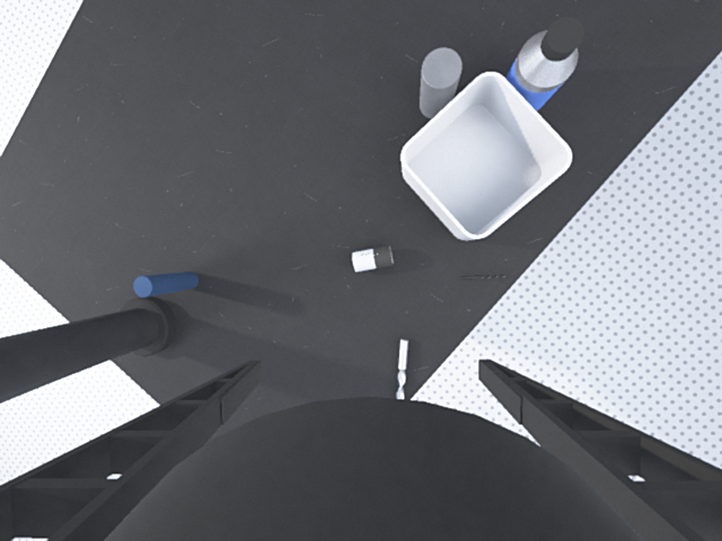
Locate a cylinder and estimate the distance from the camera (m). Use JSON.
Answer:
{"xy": [439, 80], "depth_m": 0.322}

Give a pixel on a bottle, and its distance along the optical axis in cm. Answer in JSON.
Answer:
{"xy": [546, 61], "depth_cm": 28.9}

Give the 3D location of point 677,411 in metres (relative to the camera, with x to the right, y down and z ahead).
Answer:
(1.182, 0.529, 1.157)

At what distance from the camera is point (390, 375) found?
0.431 meters

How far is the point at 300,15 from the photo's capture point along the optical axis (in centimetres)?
41.8

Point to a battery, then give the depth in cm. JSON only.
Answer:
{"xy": [372, 258], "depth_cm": 39.8}

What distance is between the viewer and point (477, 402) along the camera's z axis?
127.0cm

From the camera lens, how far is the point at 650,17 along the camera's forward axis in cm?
35.5

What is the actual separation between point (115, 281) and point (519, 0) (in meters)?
0.684

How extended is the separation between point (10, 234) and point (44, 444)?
6.047 ft

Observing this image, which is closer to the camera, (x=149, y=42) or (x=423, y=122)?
(x=423, y=122)

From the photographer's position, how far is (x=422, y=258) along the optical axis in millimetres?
413

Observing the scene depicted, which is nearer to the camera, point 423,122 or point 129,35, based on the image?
point 423,122

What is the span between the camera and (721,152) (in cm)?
108.3

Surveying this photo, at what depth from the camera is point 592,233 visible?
45.78 inches

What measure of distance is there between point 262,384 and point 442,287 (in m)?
0.300

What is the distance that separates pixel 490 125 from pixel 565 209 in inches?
5.49

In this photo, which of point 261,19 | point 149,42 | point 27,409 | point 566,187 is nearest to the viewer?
point 566,187

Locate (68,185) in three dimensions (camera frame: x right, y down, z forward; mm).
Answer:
(-465, -135, 492)

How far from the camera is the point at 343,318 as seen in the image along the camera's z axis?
17.16 inches

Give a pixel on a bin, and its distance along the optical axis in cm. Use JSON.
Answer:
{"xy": [483, 158], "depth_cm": 39.1}
